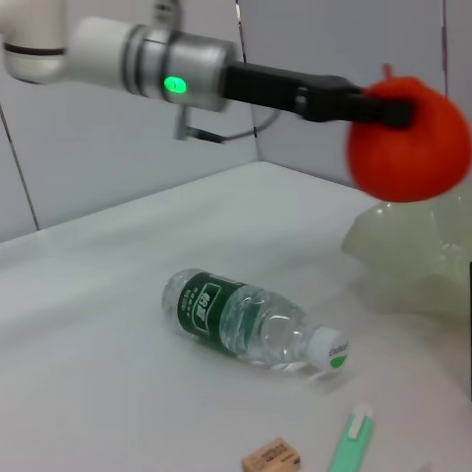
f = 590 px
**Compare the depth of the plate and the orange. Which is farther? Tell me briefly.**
Probably the plate.

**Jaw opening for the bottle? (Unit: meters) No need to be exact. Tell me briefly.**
roughly 0.06 meters

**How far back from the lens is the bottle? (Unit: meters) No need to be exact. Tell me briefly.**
I'd say 0.48 meters.

